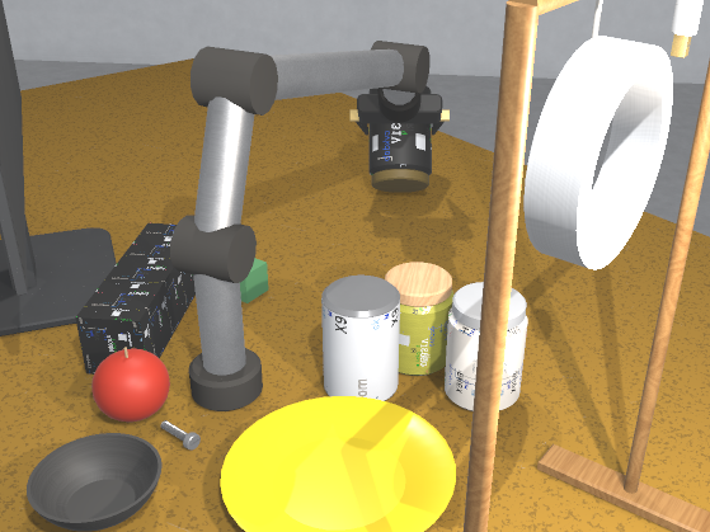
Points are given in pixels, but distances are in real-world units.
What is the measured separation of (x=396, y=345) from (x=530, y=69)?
0.537m

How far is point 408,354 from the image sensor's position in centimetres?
85.6

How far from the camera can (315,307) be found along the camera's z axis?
991 mm

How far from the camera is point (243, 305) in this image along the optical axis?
996mm

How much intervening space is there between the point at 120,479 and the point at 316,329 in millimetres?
283

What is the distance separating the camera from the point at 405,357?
858 mm

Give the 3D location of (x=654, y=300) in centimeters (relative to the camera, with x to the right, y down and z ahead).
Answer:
(35.8, 4.1, 100.1)

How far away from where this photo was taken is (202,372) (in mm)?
825

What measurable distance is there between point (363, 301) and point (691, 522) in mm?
338

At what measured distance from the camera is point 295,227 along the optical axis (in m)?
1.170

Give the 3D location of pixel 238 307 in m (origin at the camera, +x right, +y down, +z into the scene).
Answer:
(-0.107, 0.039, 0.799)

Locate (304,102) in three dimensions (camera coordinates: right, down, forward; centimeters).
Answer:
(-9.6, -31.0, 163.2)

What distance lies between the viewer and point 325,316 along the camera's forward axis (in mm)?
799

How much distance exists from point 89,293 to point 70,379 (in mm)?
150

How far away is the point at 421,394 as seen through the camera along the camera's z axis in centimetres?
84.8

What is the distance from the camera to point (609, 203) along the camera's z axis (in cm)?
40.4
